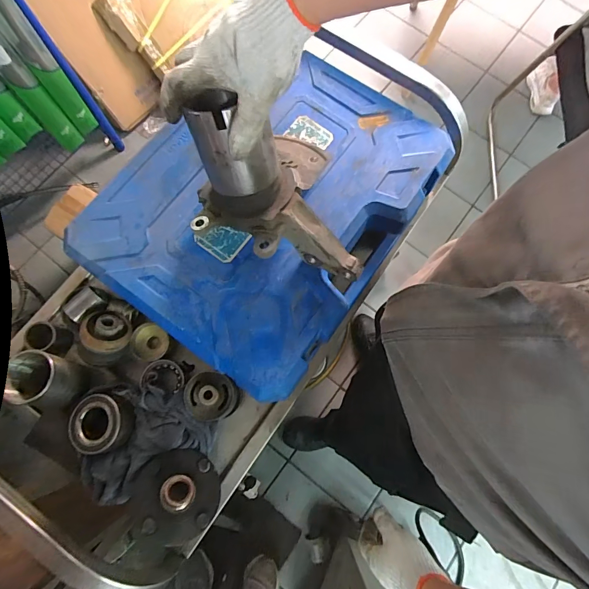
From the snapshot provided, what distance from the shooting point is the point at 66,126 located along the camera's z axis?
1.324 m

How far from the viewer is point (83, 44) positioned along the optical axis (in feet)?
4.566

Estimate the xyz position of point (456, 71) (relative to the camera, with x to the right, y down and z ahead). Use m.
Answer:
(0.743, -1.020, 1.693)

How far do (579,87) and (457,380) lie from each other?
1.400 m

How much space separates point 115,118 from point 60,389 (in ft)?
4.660

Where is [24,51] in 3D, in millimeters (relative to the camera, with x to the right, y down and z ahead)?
(-790, -711, 1082)

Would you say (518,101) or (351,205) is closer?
(351,205)

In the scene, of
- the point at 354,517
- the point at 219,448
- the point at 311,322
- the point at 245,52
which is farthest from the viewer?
the point at 354,517

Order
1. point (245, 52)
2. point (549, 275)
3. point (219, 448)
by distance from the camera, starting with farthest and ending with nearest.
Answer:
1. point (219, 448)
2. point (245, 52)
3. point (549, 275)

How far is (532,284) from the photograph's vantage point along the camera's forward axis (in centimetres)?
17.8

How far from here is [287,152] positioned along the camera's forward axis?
0.504 m

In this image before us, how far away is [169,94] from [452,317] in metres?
0.325

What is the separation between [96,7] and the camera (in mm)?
1389

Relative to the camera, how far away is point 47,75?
46.33 inches

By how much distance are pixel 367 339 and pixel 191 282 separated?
2.969 feet

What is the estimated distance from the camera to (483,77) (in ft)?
5.577

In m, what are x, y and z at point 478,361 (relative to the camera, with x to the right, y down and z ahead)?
(0.125, 0.045, 0.251)

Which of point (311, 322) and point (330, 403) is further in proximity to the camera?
point (330, 403)

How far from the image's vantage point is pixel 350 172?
0.578m

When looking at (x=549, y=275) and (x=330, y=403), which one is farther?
(x=330, y=403)

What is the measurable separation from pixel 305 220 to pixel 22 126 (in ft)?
4.061

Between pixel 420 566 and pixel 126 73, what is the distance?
6.006 feet

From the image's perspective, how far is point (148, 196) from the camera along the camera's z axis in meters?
0.560
